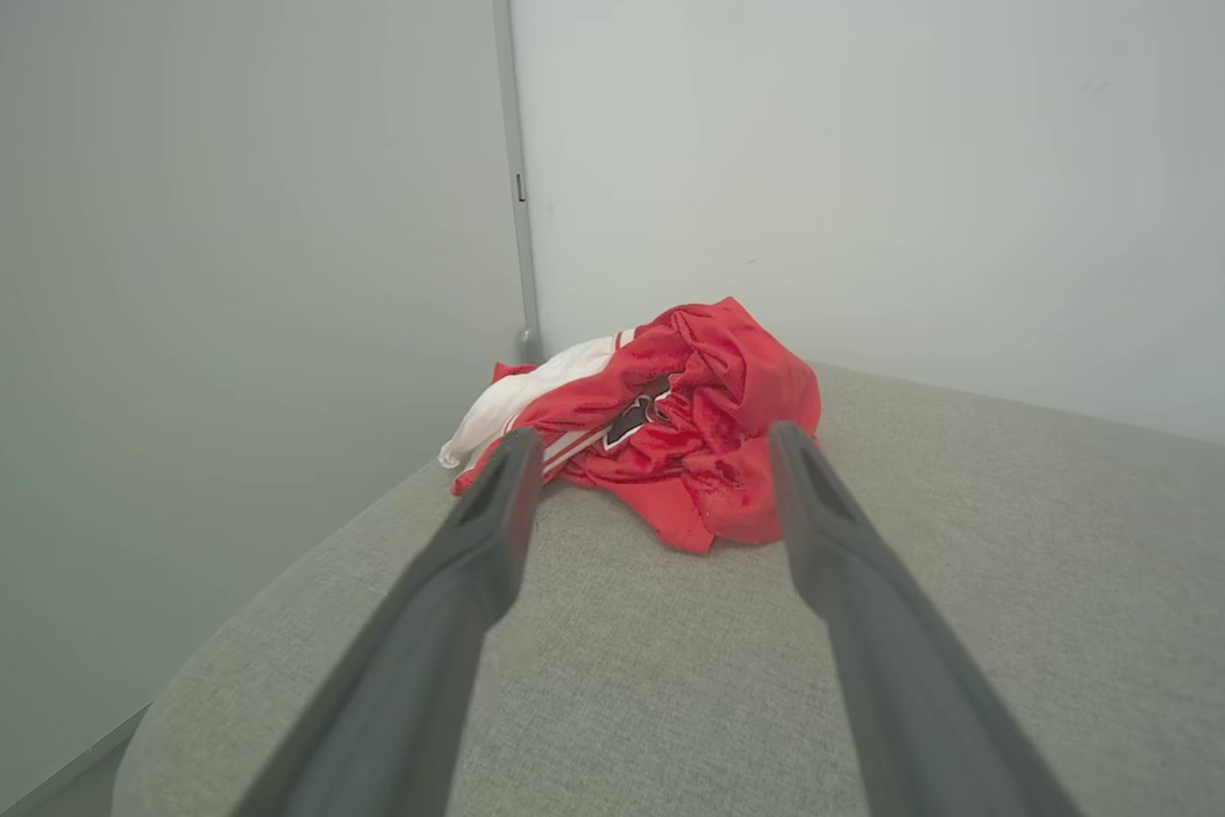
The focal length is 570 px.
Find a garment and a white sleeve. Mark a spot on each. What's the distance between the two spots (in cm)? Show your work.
Garment: pixel (652, 426), depth ≈ 33.7 cm
White sleeve: pixel (527, 382), depth ≈ 37.0 cm
Gap across the image ≈ 8.7 cm
Depth gap = 37.0 - 33.7 = 3.3 cm
Distance = sqrt(gap across the image^2 + depth gap^2) = sqrt(8.7^2 + 3.3^2) = 9.3 cm
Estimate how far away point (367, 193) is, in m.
0.610
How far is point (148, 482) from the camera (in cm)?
48.8
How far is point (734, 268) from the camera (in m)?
0.736
